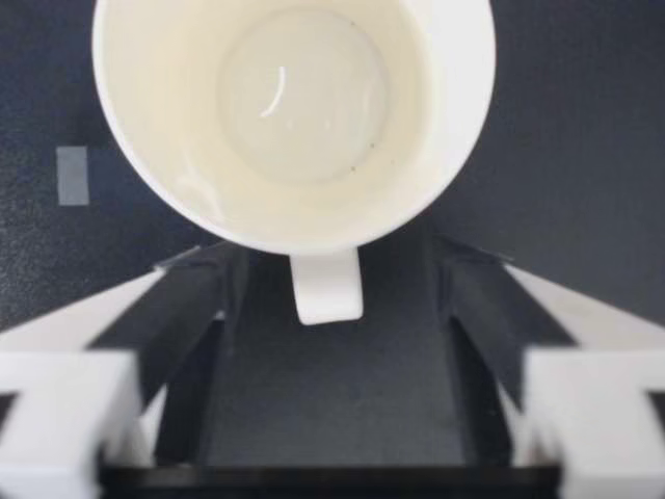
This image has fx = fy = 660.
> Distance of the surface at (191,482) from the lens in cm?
6.2cm
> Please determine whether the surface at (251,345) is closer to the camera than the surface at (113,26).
no
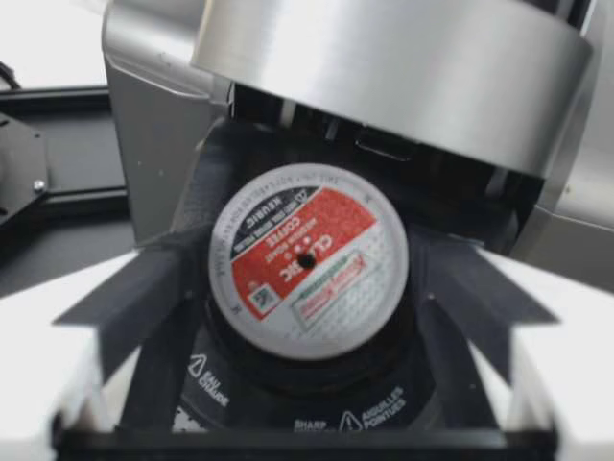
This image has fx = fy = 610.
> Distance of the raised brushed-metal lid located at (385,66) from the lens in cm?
12.7cm
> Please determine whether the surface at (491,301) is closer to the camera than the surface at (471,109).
yes
